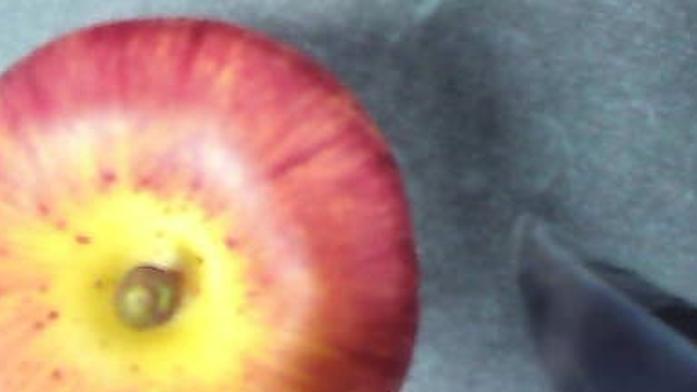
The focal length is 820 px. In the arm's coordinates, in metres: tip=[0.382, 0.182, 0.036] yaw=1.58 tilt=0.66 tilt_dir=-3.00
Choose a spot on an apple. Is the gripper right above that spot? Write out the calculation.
Apple: at (155, 276)
Where the gripper would land: (238, 240)
Offset right in the image ≈ -0.006 m
Offset up in the image ≈ -0.008 m
Image right, in the arm's axes = (cos(yaw), sin(yaw)) = (cos(1.58), sin(1.58)) = (-0.009, 1.000)
Image up, in the arm's axes = (-sin(yaw), cos(yaw)) = (-1.000, -0.009)
Move = offset right × image right + offset up × image up = -0.006 × (-0.009, 1.000) + (-0.008) × (-1.000, -0.009) = (0.008, -0.006) m
Target = tip + move = (0.382, 0.182) + (0.008, -0.006) = (0.390, 0.176) m
Length of the move = √(0.008² + (-0.006)²) = 0.010 m
Lined up (within 0.02 m)? 0.010 < 0.02, so yes
